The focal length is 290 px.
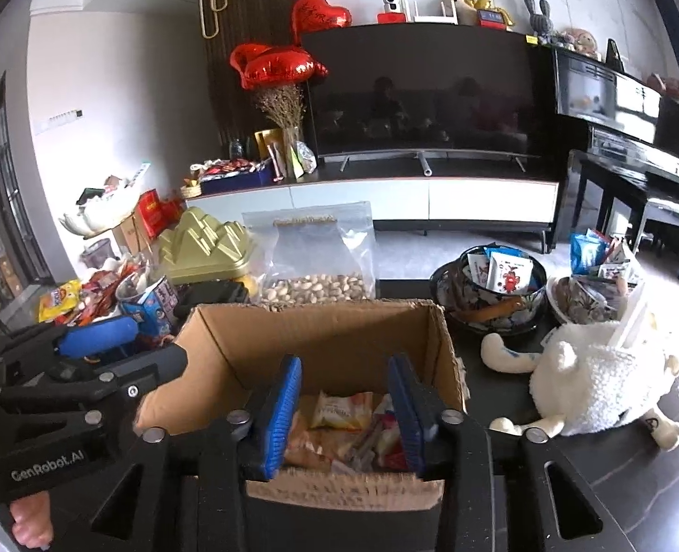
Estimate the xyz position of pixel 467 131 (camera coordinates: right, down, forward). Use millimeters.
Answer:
(671, -767, 1302)

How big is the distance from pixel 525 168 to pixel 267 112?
4.533 feet

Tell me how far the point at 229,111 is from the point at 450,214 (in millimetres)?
1397

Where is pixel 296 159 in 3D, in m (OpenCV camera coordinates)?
(-0.220, -0.593, 1.402)

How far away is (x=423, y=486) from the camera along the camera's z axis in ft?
0.442

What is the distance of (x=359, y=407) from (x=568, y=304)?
1.232 ft

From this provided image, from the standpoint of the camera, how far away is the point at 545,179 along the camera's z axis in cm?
108.9

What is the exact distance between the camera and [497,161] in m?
1.345

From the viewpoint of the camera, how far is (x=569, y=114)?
957 mm

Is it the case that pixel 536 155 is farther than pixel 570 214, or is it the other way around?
pixel 570 214

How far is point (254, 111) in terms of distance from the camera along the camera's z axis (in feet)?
4.776

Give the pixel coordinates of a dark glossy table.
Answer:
(624, 520)

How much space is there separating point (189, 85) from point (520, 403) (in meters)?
3.769

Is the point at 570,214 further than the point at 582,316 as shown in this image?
Yes

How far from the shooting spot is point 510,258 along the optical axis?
368 millimetres

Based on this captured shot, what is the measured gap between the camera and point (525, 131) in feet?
3.975

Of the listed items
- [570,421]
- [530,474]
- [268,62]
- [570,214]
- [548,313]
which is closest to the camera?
[530,474]

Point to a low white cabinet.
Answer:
[373,203]

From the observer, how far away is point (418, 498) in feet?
0.547
